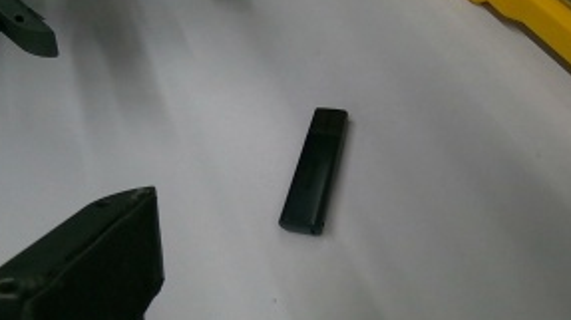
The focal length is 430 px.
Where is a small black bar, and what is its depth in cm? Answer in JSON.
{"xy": [305, 203], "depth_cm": 18.0}
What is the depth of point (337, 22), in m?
0.249
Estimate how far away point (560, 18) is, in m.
0.197
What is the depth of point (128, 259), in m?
0.075
